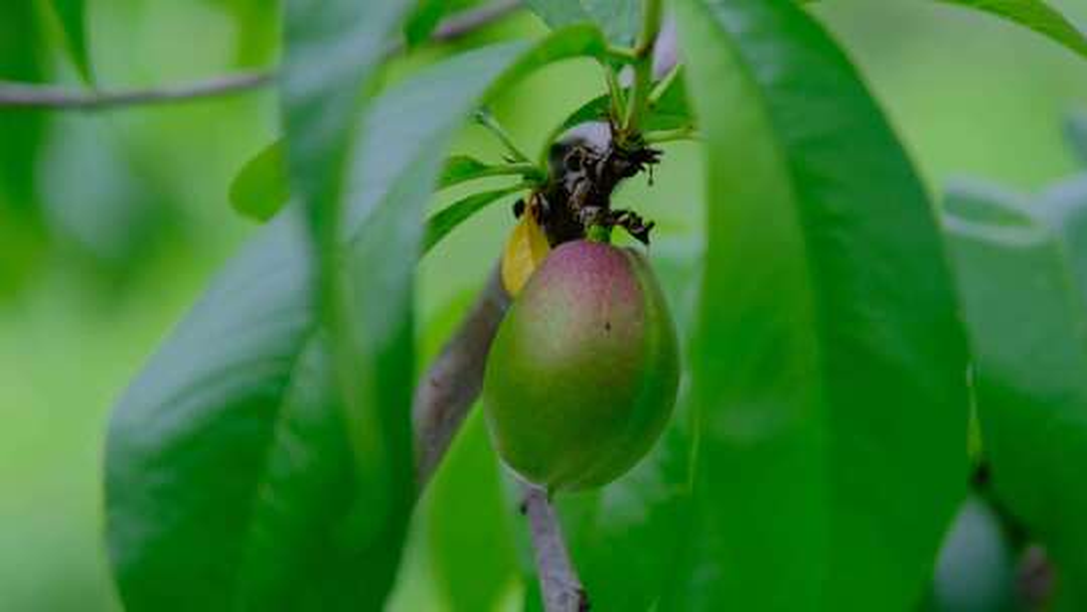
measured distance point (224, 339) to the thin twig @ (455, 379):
0.106 m
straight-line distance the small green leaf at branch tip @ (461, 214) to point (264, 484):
0.064 m
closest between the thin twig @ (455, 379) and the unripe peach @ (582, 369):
The unripe peach
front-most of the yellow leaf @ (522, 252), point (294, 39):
Point (294, 39)
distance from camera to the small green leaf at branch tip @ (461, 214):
0.446 m
